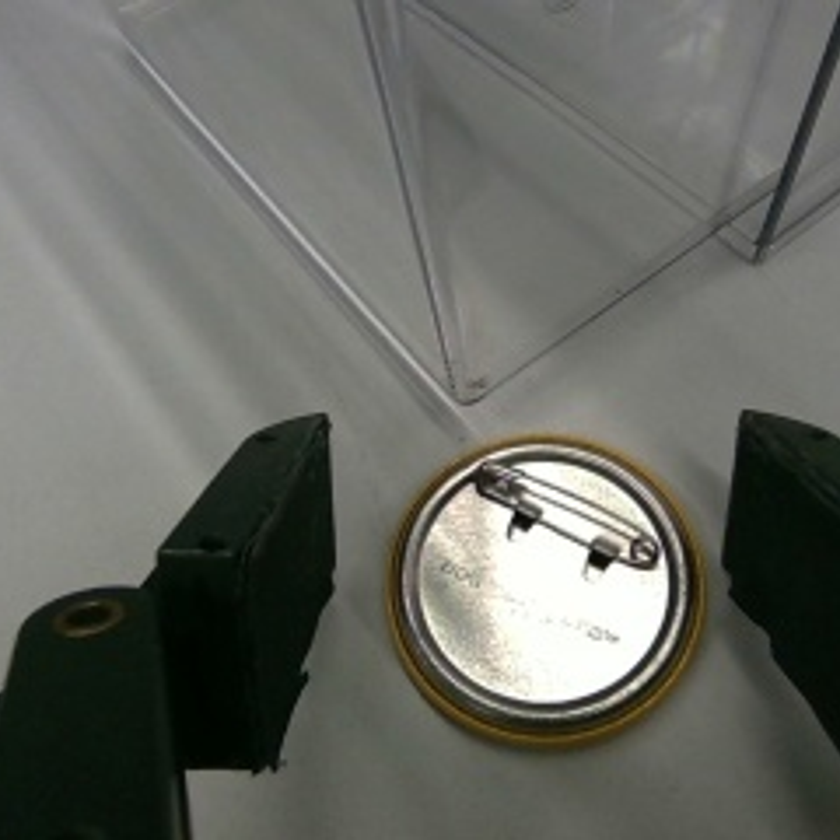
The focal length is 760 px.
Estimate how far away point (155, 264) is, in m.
0.148
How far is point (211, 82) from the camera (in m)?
0.175
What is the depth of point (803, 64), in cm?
15.7
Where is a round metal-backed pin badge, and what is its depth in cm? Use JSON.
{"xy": [547, 568], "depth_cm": 10.7}
